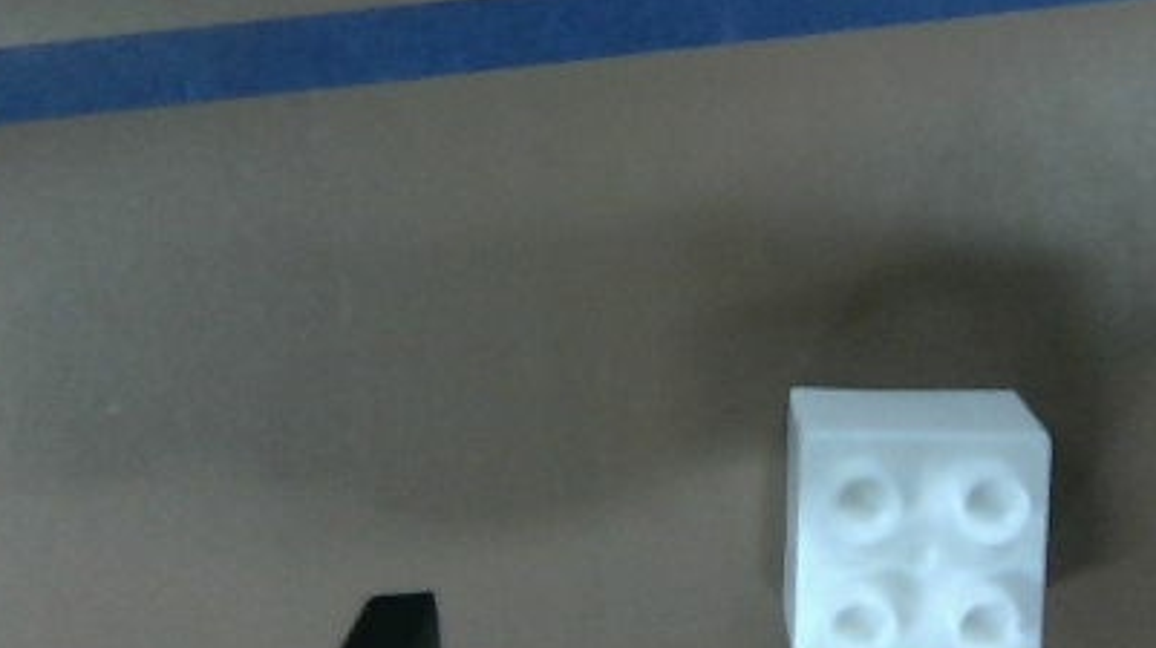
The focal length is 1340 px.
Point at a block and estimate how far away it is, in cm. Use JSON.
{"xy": [921, 488], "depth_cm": 17.2}
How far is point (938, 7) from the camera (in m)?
0.185
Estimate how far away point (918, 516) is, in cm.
17.2
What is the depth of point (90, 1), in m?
0.180
